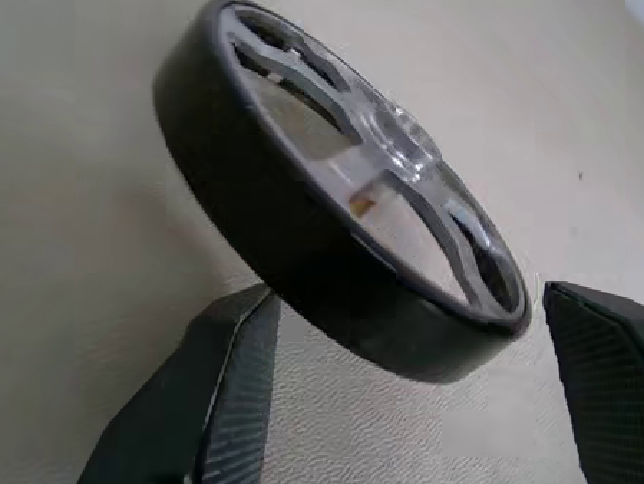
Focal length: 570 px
Query: Please report the distance between the lens and the surface at (363, 468). Answer in mm.
Result: 107 mm.
Query: How far would I have to move to get from the surface at (574, 385) to the surface at (48, 135) in a straight line (mm)?
Result: 102 mm.
Query: At what distance from the camera does the surface at (595, 444) appear (mm)?
Result: 82 mm.
Query: Which is further into the scene, the surface at (12, 253) or the surface at (314, 377)?
Result: The surface at (314, 377).
